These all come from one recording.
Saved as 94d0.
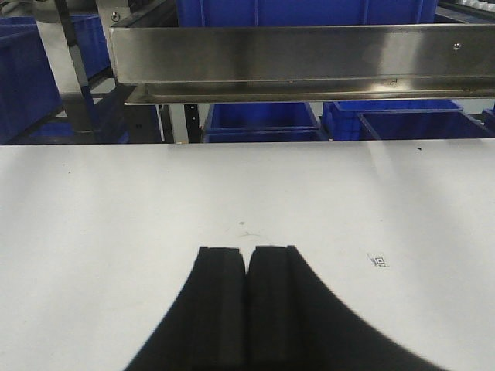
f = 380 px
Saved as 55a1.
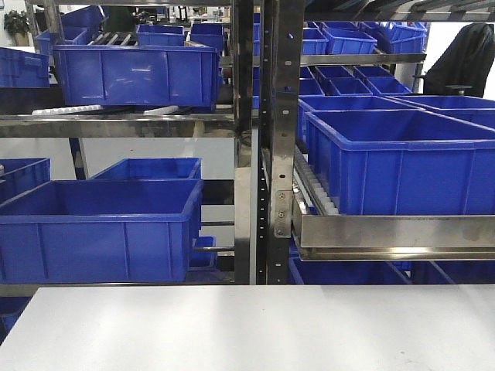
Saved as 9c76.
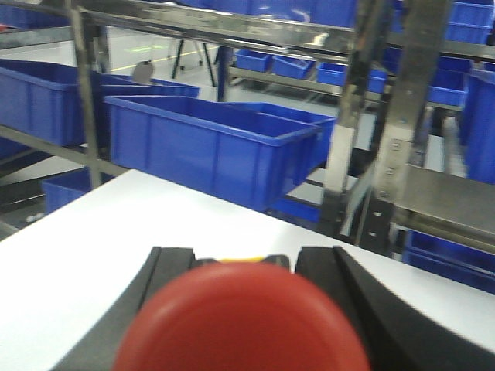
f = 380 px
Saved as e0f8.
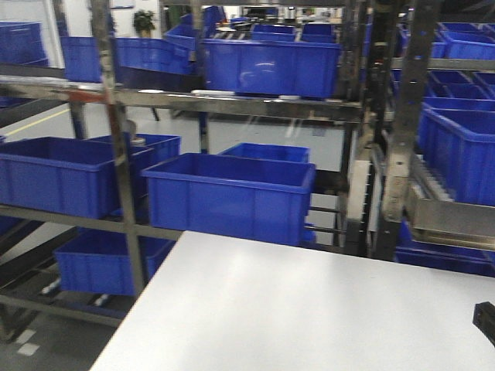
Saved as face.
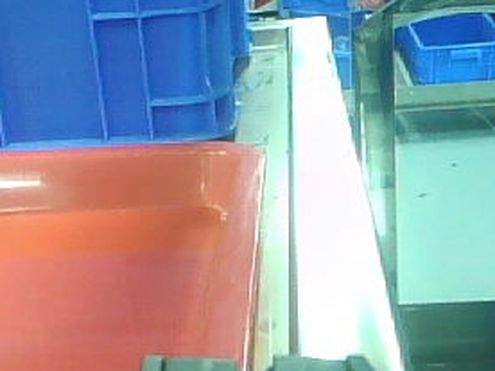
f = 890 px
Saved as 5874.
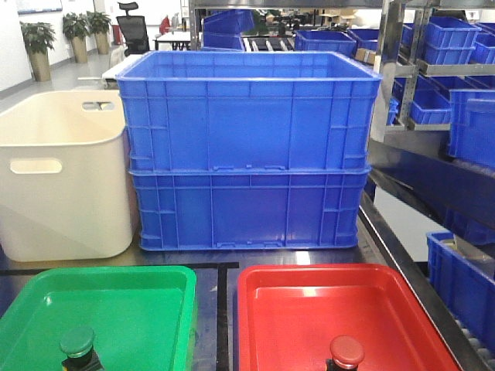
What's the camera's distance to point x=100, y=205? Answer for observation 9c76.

28.9 inches

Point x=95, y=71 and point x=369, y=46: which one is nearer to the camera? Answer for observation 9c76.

Point x=369, y=46

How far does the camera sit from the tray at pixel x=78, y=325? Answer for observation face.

13.6 inches

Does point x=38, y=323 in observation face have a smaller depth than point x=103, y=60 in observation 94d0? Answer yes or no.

Yes

